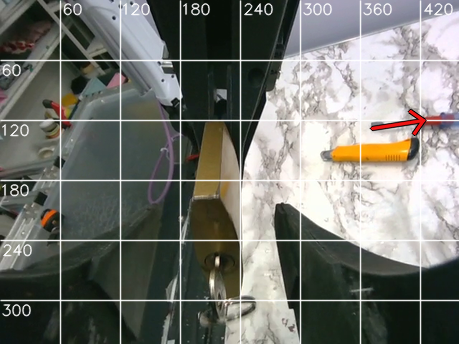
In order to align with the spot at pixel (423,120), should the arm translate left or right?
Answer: right
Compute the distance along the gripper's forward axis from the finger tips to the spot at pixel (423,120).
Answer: about 10.4 in
